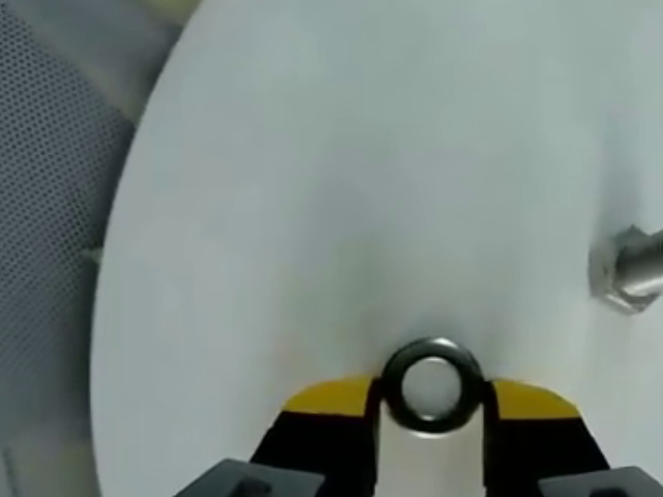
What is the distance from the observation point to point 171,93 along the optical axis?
0.557 feet

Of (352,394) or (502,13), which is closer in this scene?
(352,394)

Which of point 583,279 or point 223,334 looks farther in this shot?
point 223,334

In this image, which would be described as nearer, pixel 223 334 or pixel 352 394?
pixel 352 394

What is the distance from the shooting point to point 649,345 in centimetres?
10.0

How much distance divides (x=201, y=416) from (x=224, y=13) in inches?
7.76

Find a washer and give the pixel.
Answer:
(434, 350)

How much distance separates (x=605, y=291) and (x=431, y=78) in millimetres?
107

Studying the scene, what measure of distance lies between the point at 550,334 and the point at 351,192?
88 millimetres

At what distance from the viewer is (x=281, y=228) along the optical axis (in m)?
0.141

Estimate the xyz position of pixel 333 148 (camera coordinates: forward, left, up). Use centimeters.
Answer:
(14.2, 0.0, 3.8)

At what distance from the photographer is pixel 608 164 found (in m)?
0.116

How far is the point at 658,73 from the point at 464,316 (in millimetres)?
153

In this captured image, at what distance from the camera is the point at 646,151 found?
0.367ft

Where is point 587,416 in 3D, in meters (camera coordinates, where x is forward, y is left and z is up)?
(0.102, -0.087, -0.063)

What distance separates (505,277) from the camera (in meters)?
0.119

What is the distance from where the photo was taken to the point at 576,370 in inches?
4.20

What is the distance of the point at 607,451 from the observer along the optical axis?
0.097 meters
